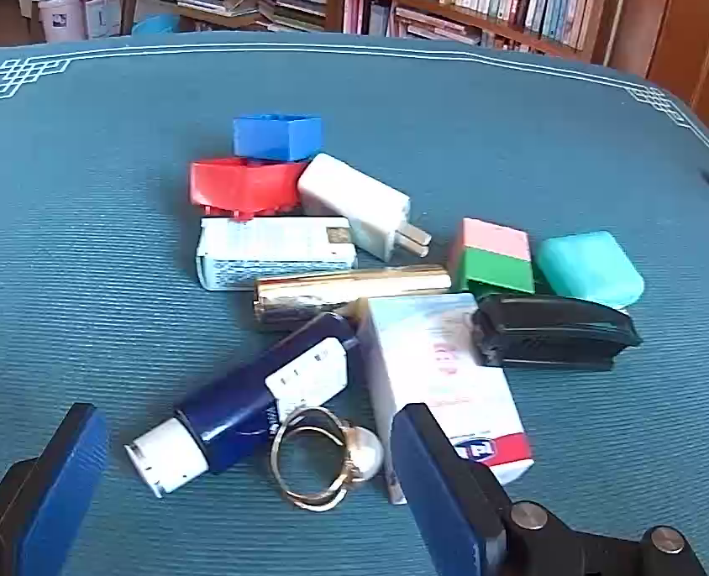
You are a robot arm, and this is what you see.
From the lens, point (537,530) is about 3in away.
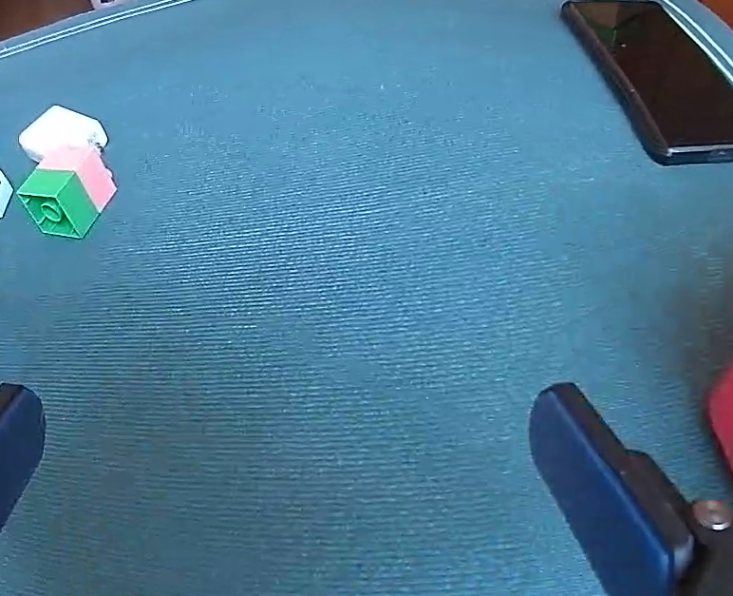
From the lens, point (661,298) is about 8in away.
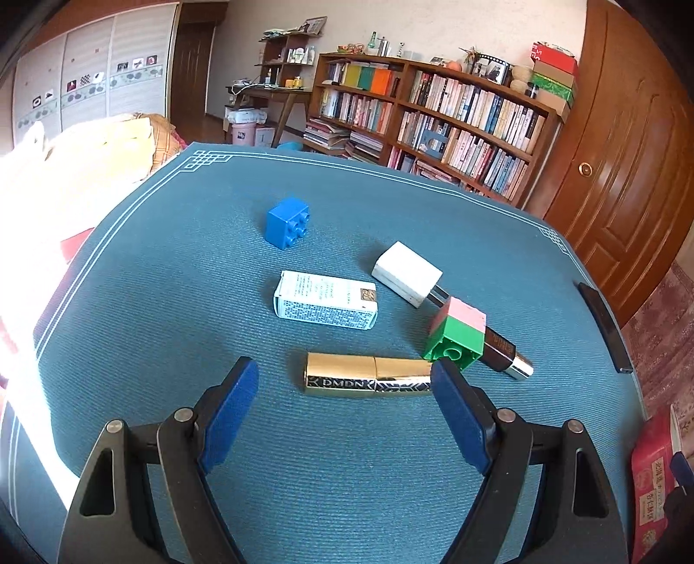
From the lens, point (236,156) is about 14in away.
